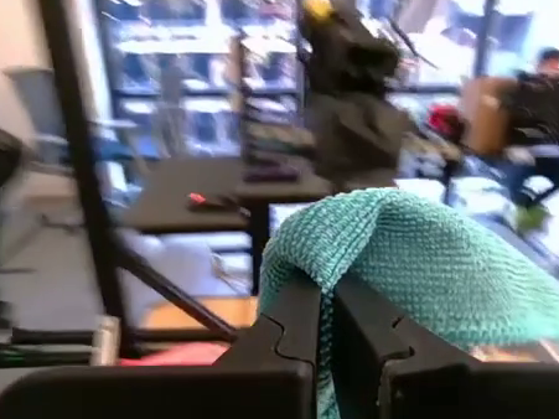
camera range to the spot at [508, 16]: 10.5 feet
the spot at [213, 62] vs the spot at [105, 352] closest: the spot at [105, 352]
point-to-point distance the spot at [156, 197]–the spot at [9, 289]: 5.8 feet
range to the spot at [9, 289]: 7.9 feet
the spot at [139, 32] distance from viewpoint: 10.9 feet
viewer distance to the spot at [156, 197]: 4.1 feet
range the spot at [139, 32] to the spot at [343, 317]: 12.3 feet
